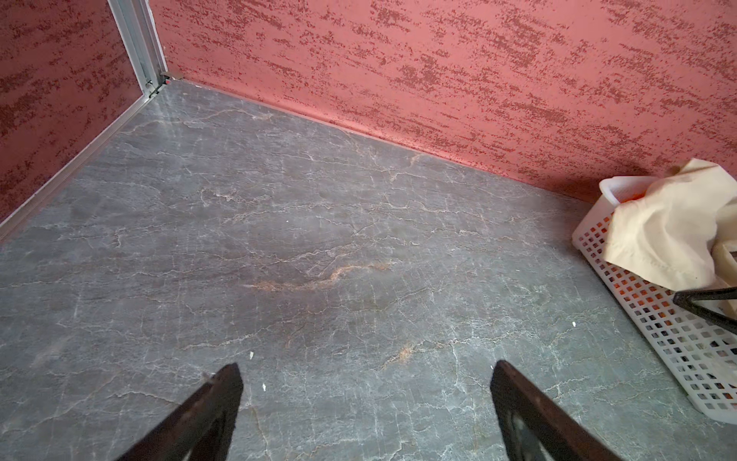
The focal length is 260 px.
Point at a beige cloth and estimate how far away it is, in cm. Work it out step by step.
Position in the image: (661, 236)
Edge pixels: (670, 176), (670, 288)
Size in pixels = 288 - 176 = 112 px
Real size: about 14.1 cm
Depth = focal length * real size / size in pixels = 260 * 14.1 / 112 = 32.7 cm
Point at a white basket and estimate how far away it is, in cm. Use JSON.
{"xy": [671, 327], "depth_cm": 35.9}
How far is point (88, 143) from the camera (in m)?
0.367
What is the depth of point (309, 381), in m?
0.243
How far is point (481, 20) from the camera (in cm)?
36.6
